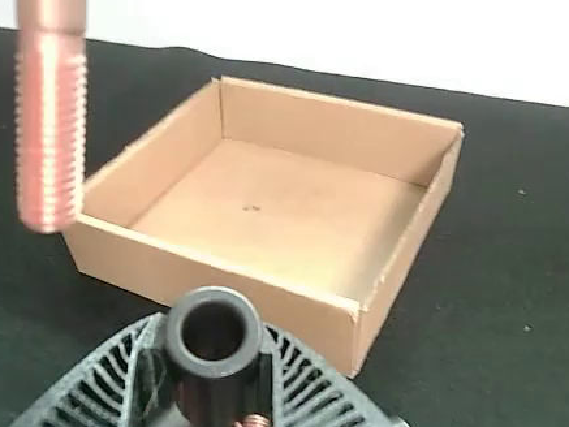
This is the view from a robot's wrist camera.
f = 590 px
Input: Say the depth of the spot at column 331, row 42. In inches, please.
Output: Somewhere near 20.6 in.
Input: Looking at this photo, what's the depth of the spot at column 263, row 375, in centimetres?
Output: 12.0 cm from the camera.
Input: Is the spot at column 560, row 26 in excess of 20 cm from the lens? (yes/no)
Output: yes
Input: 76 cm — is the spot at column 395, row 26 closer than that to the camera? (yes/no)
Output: yes
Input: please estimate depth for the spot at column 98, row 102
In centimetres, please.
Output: The spot at column 98, row 102 sits about 45.6 cm away.
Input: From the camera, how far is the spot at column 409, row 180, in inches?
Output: About 14.8 in from the camera.
